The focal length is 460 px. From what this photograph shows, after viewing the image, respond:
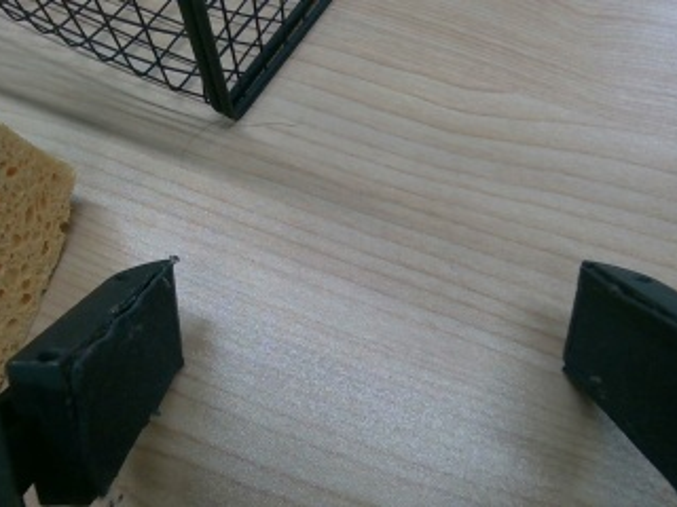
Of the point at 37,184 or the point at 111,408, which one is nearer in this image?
the point at 111,408

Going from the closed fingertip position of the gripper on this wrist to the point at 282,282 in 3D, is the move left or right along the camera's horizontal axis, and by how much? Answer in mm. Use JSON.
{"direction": "left", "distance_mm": 20}

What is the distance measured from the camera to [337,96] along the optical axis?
5.40 inches

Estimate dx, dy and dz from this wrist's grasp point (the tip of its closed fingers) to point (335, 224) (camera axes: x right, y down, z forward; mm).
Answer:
(-8, -14, 3)

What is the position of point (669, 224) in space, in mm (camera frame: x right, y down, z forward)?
(83, -7, 116)

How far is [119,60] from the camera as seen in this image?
5.69 inches

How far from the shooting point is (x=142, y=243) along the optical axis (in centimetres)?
11.3

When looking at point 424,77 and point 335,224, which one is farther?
point 424,77

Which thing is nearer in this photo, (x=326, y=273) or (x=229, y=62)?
(x=326, y=273)

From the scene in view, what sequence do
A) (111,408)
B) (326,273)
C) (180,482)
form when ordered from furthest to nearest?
(326,273) → (180,482) → (111,408)

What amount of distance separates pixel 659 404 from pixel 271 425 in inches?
2.65

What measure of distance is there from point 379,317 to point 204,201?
0.054 meters

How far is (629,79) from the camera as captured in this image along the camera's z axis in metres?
0.141

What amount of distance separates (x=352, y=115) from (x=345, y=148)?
0.042 ft

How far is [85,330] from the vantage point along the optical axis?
0.062 m

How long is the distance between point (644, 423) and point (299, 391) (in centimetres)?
6.1

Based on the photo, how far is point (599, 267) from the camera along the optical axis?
0.262 ft

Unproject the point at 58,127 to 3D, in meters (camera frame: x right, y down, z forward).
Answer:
(-0.082, -0.037, 0.132)

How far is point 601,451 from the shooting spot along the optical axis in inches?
3.60

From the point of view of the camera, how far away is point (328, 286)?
108 mm

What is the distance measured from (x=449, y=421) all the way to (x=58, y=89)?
145 mm

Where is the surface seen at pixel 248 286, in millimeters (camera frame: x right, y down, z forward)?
(-21, 8, 108)

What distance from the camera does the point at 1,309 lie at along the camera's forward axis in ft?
0.310

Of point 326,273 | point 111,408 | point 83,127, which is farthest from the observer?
point 83,127

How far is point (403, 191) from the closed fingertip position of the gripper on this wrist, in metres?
0.026

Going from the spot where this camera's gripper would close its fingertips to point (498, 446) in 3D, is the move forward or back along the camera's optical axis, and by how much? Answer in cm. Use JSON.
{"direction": "back", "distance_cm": 2.1}

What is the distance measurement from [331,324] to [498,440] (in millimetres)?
42
